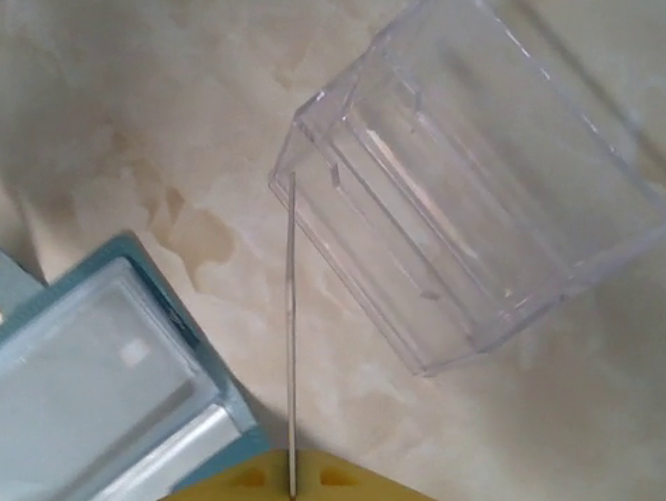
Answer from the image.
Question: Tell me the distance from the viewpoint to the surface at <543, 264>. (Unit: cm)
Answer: 22.9cm.

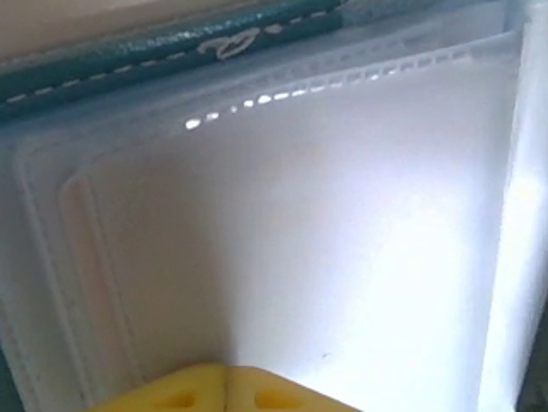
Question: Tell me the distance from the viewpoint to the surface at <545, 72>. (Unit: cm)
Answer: 9.5cm.

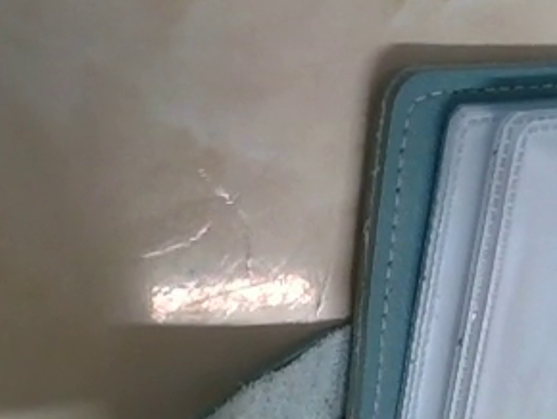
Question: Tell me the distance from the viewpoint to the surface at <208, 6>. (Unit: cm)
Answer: 9.3cm.

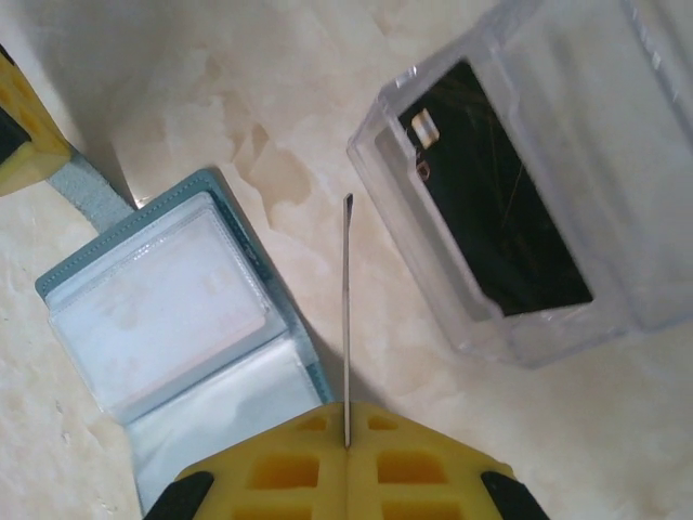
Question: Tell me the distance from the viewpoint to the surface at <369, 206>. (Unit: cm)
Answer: 18.4cm.

